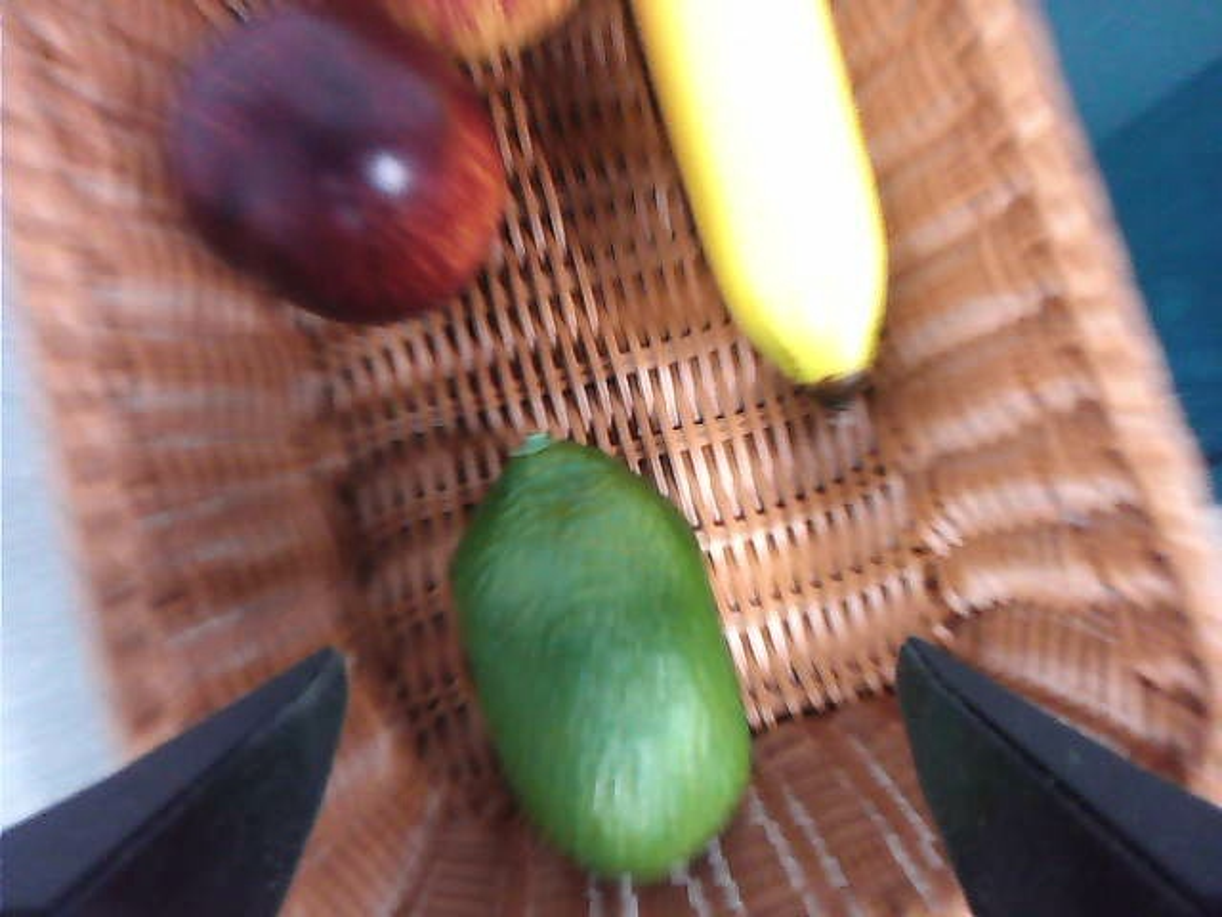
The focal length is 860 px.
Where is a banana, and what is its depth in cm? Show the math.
Location: (768, 172)
Edges: (690, 205), (869, 157)
Apparent size = √((869 - 690)² + (205 - 157)²) = 185 px
Physical size ≈ 4.0 cm
Distance from the camera = focal length · physical size / apparent size = 860 · 4.0 / 185 = 18.6 cm
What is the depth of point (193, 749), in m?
0.093
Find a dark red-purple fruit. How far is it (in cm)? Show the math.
Location: (338, 161)
Edges: (252, 275), (426, 40)
Apparent size = √((426 - 252)² + (275 - 40)²) = 292 px
Physical size ≈ 5.8 cm
Distance from the camera = focal length · physical size / apparent size = 860 · 5.8 / 292 = 17.1 cm
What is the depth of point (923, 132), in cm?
19.0
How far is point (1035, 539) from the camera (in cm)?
18.6
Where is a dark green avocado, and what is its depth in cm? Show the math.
Location: (602, 660)
Edges: (534, 437), (664, 876)
Apparent size = √((664 - 534)² + (876 - 437)²) = 458 px
Physical size ≈ 8.9 cm
Distance from the camera = focal length · physical size / apparent size = 860 · 8.9 / 458 = 16.7 cm
